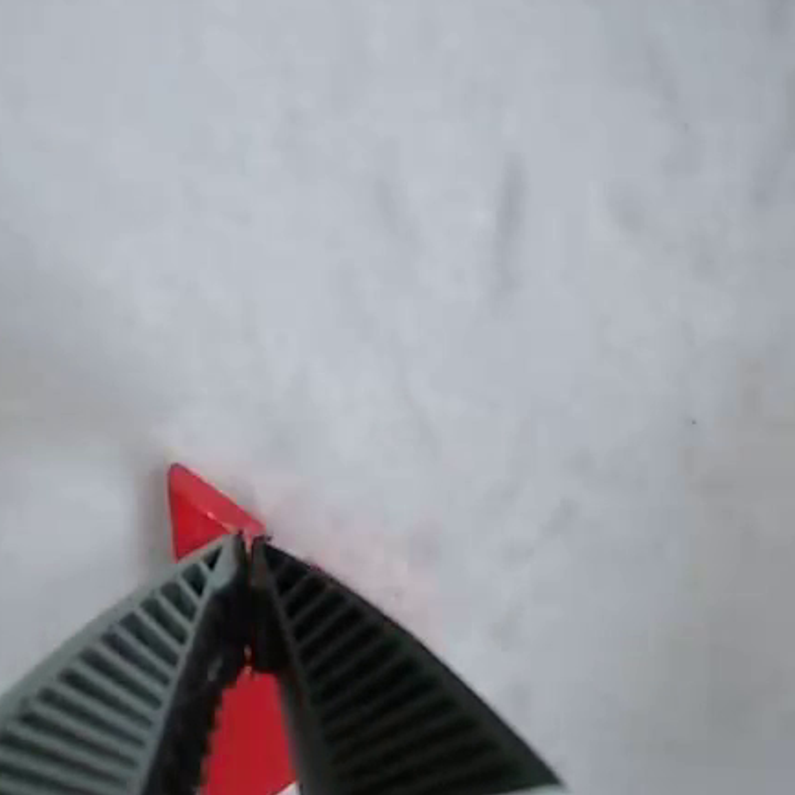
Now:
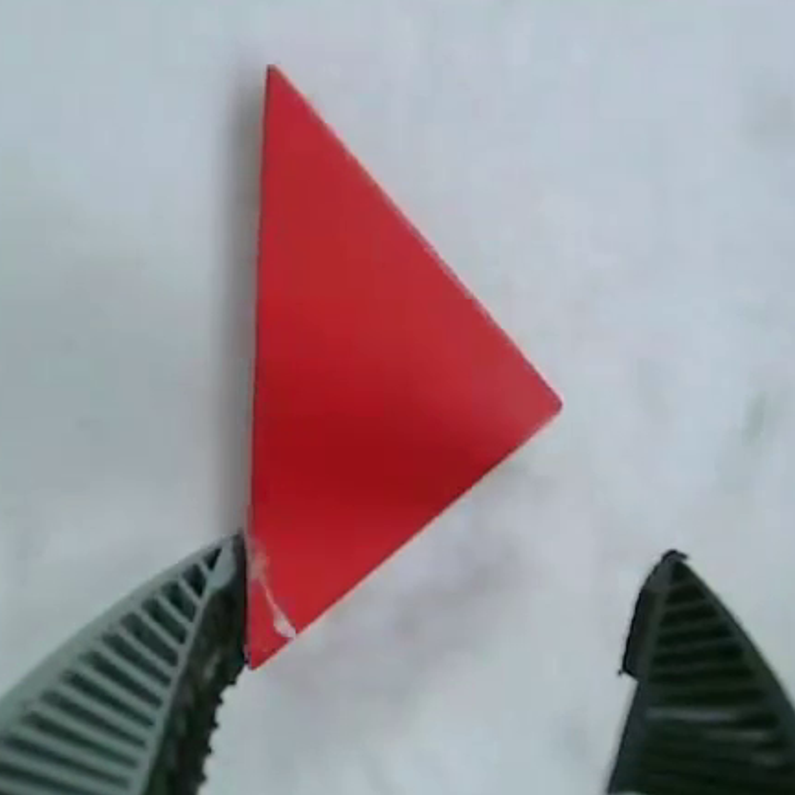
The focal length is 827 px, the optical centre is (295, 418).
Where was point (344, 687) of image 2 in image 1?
hidden
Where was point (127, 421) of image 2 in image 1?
out of view
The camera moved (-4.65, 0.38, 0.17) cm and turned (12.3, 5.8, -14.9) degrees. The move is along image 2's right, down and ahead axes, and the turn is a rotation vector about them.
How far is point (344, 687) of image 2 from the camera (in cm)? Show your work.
Same point in image 1: hidden, so can't triangulate
Depth ≈ 14.6 cm
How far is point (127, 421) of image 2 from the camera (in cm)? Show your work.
Same point in image 1: out of view, so can't triangulate
Depth ≈ 13.6 cm
